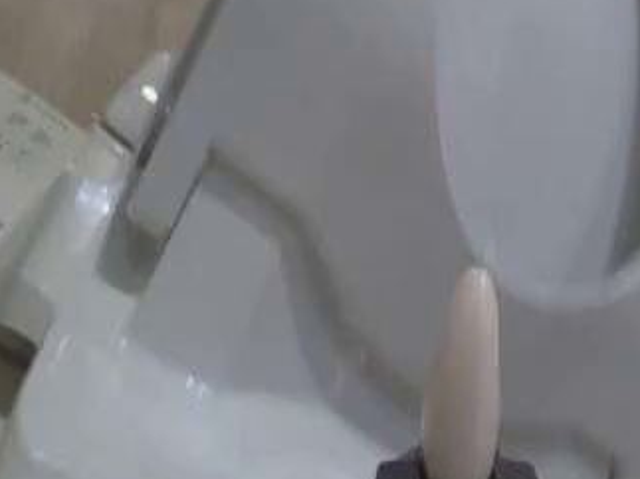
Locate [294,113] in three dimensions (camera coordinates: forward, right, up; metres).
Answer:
(0.343, -0.013, 0.048)

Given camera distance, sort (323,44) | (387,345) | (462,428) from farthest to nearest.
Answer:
(387,345) → (323,44) → (462,428)

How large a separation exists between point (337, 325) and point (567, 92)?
0.22 metres

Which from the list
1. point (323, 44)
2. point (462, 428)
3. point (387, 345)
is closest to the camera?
point (462, 428)

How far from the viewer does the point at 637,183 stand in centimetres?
44.2

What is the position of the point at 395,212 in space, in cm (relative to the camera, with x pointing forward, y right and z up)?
(36.0, 4.2, 1.1)

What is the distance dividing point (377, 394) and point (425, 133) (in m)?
0.13

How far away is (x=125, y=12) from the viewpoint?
0.64m

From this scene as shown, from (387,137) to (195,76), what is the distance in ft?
0.33

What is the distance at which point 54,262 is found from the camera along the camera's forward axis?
36.0 centimetres

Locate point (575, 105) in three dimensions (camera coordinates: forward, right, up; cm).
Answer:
(45.6, 18.7, 7.4)

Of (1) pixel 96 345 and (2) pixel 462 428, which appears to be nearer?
(2) pixel 462 428

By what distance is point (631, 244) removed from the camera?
1.390 ft

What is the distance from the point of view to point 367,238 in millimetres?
364

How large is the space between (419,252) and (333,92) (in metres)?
0.08

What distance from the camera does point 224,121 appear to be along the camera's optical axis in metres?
0.34

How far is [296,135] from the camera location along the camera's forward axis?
0.35 m

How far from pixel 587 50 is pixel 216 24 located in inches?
11.10

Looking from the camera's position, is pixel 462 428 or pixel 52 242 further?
pixel 52 242

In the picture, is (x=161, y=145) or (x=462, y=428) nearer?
(x=462, y=428)

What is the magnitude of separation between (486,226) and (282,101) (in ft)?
0.51

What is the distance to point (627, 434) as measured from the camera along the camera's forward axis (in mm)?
385

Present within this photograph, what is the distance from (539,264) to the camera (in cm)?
43.1
